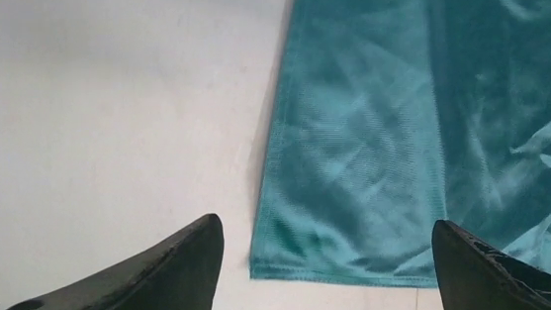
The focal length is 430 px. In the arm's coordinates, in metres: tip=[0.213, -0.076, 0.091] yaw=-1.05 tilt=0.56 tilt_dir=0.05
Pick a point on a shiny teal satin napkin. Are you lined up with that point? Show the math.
Shiny teal satin napkin: at (510, 87)
Where the gripper would land: (282, 154)
Error right in the image ≈ 0.133 m
Error up in the image ≈ 0.029 m
Image right, in the arm's axes = (cos(yaw), sin(yaw)) = (cos(-1.05), sin(-1.05)) = (0.498, -0.867)
Image up, in the arm's axes = (-sin(yaw), cos(yaw)) = (0.867, 0.498)
Move = error right × image right + error up × image up = 0.133 × (0.498, -0.867) + 0.029 × (0.867, 0.498) = (0.091, -0.101) m
New position = tip + move = (0.213, -0.076) + (0.091, -0.101) = (0.304, -0.177) m
Distance to move = √(0.091² + (-0.101)²) = 0.136 m
Lined up (within 0.02 m)? 0.136 ≥ 0.02, so no
